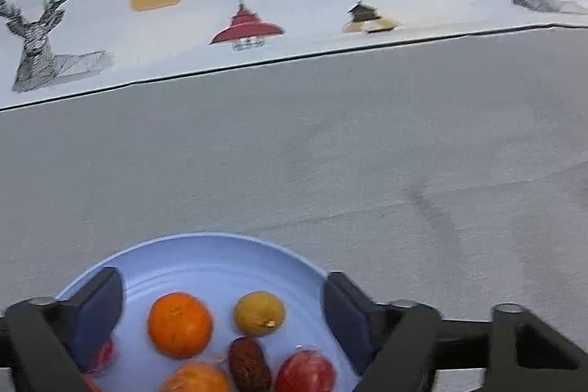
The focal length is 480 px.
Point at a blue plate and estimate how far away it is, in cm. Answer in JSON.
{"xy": [203, 256], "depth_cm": 29.6}
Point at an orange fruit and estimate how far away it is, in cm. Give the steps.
Location: (181, 324)
Edge pixels: (146, 325), (213, 325)
Size in pixels = 213 - 146 = 67 px
Actual size ≈ 3.8 cm
Distance = focal length × actual size / size in pixels = 480 × 3.8 / 67 = 27.2 cm
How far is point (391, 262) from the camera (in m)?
0.29
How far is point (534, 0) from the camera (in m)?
0.50
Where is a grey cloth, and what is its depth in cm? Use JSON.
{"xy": [294, 172], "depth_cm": 35.8}
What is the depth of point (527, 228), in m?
0.28
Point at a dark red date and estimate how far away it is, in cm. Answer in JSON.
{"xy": [250, 366], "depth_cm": 23.5}
